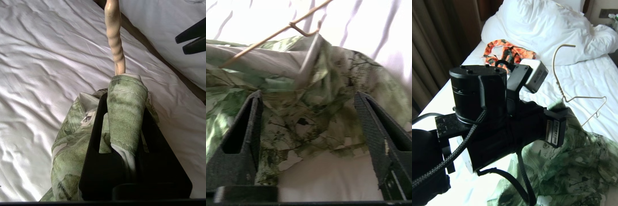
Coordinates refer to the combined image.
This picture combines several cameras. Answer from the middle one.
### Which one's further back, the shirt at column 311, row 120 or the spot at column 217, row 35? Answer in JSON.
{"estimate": "spot at column 217, row 35"}

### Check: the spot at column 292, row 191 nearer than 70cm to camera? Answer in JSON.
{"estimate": true}

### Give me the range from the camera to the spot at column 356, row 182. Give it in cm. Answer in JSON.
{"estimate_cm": 35.7}

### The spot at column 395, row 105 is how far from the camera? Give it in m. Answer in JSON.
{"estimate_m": 0.320}

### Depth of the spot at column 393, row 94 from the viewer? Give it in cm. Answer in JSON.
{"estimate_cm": 31.9}

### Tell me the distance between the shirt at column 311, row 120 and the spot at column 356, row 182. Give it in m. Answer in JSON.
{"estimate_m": 0.147}

